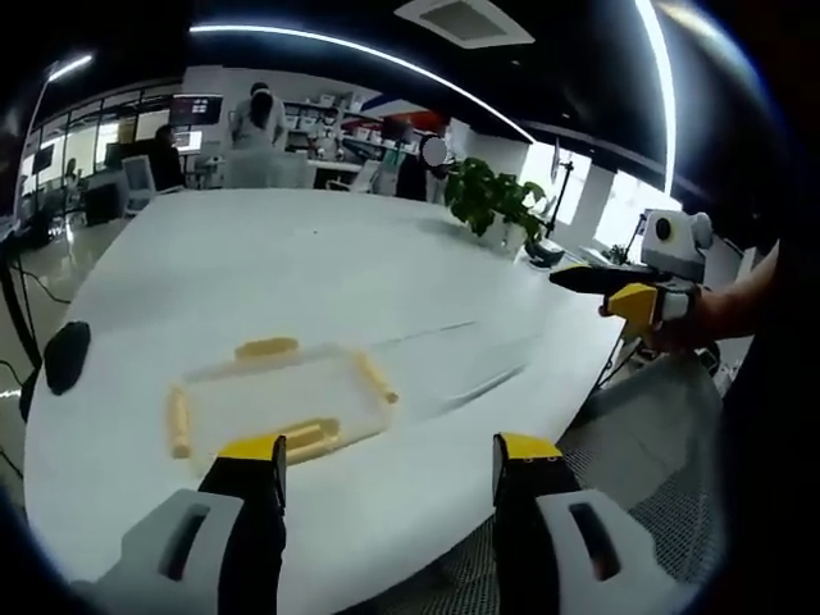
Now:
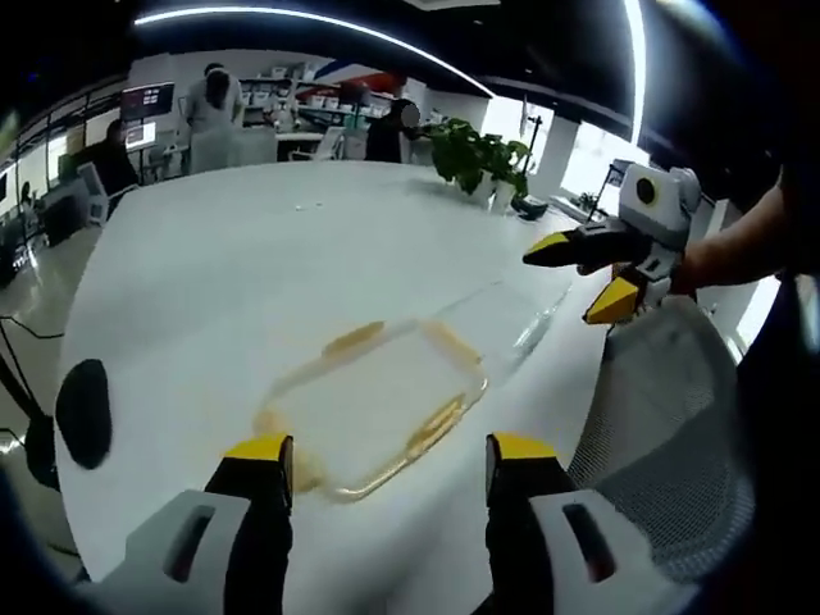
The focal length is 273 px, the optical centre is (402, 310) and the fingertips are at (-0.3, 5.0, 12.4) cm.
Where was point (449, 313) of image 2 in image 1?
[391, 346]
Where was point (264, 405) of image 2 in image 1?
[177, 388]
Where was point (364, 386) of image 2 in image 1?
[262, 395]
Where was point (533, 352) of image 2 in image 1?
[477, 399]
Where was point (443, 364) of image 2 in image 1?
[350, 396]
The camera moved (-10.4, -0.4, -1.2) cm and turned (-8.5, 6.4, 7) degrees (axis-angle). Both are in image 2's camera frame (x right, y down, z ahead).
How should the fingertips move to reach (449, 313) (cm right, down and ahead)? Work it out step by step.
In image 1: (391, 346)
Lens distortion: small
With the camera's turn undone = (391, 346) rotated by (8.5, -6.4, -7) degrees = (362, 308)
Parallax in x = 362 - 449 = -87 px
Pixels from centre = 362 - 402 = -40 px
Depth = (focal length · move right - pixels from centre · move ahead) / parallax = (273 · (-10.4) - (-40) · (-1.2)) / (-87) = (-2839.2 - 48) / (-87) = -2887.2 / (-87) = 33.2 cm
Right of the camera = (x - centre x) · depth / focal length = (449 - 402) · 33.2 / 273 = 5.7 cm
Down from the camera = (y - centre y) · depth / focal length = (313 - 310) · 33.2 / 273 = 0.4 cm
From the fingertips = (right, down, depth) - fingertips = (5.7, 0.4, 33.2) - (-0.3, 5.0, 12.4) = (6.0, -4.6, 20.8) cm
Between the fingers? no
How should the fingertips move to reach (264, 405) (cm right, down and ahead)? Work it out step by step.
In image 1: (177, 388)
Lens distortion: too large to triangulate
Estimated depth ≈ 17.8 cm
Right of the camera ≈ -10.4 cm
Down from the camera ≈ 7.2 cm
From the fingertips = (right, down, depth) - fingertips = (-10.4, 7.2, 17.8) - (-0.3, 5.0, 12.4) = (-10.1, 2.2, 5.4) cm
Between the fingers? no
